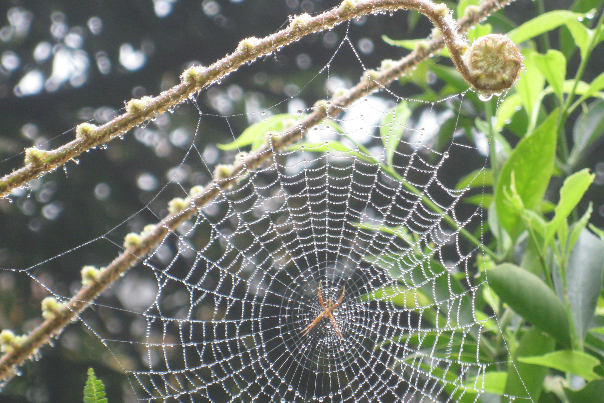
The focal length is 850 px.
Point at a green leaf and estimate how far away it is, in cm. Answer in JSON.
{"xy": [527, 173], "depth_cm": 51.5}
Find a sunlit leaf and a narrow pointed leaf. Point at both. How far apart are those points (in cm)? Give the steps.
Sunlit leaf: at (567, 363), depth ≈ 48.2 cm
Narrow pointed leaf: at (531, 300), depth ≈ 48.3 cm
Gap across the image ≈ 4.1 cm
Depth gap = 48.3 - 48.2 = 0.1 cm
Distance = sqrt(gap across the image^2 + depth gap^2) = sqrt(4.1^2 + 0.1^2) = 4.1 cm
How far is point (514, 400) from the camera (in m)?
0.495
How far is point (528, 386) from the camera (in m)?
0.501
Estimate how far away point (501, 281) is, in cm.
48.0
